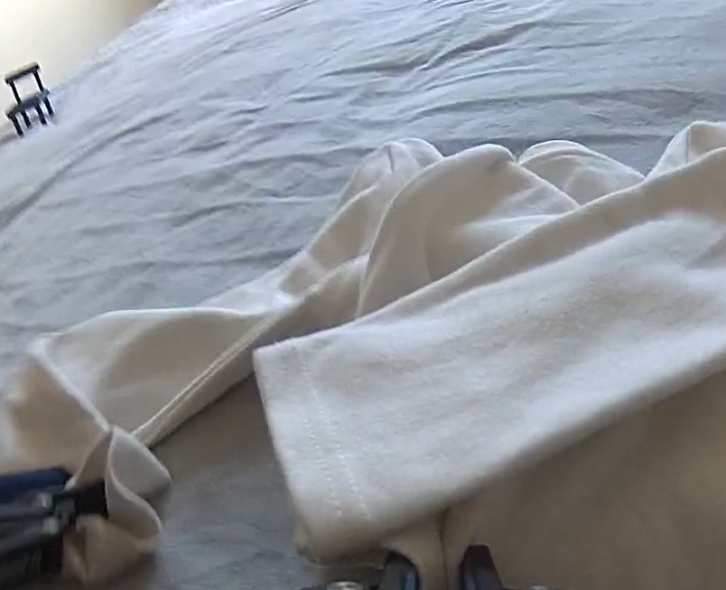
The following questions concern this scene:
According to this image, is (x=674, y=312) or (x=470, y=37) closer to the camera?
(x=674, y=312)

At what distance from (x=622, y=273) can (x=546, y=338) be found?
0.090 feet

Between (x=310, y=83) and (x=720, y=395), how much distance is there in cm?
56.3

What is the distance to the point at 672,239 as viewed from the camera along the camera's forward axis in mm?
163

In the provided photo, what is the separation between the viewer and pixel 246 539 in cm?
23.4

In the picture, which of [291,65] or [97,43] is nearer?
[291,65]

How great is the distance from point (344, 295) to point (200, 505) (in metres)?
0.103

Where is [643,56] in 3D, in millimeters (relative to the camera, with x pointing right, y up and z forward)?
(206, 189, 461)

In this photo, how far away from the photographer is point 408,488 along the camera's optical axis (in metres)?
0.129

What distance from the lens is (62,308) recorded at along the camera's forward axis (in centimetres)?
44.6

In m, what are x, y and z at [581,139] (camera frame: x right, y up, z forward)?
(0.129, 0.097, 0.385)

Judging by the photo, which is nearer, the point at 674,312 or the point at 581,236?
the point at 674,312

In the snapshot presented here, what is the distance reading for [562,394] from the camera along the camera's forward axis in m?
0.136

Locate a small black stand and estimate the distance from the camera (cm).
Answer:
(28, 101), 108.1 cm

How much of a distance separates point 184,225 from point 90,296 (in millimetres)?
84

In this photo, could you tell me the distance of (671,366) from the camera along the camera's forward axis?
13.1 cm

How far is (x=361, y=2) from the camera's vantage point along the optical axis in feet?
2.839

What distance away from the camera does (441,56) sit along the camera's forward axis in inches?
22.89
